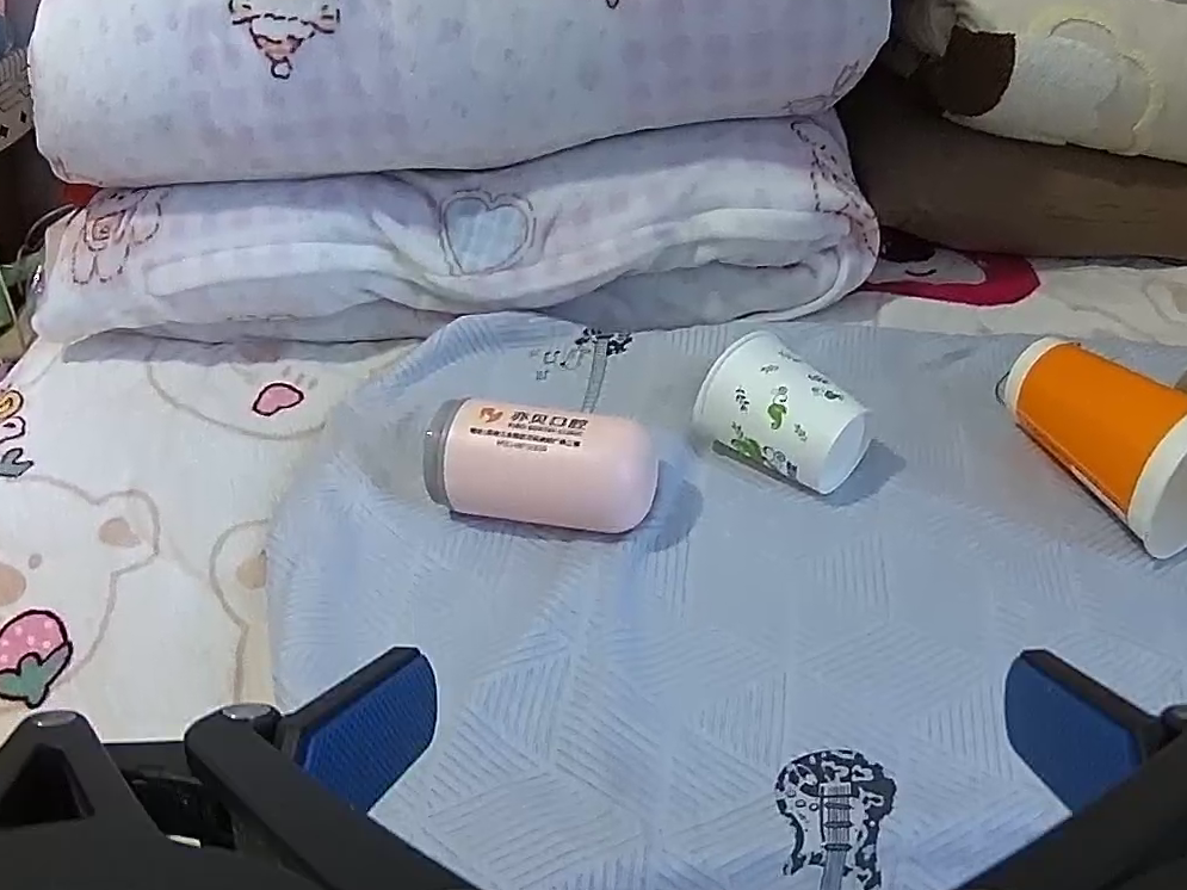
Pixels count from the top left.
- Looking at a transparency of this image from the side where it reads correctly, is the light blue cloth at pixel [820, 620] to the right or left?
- Right.
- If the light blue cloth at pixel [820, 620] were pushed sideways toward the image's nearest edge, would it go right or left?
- Right.
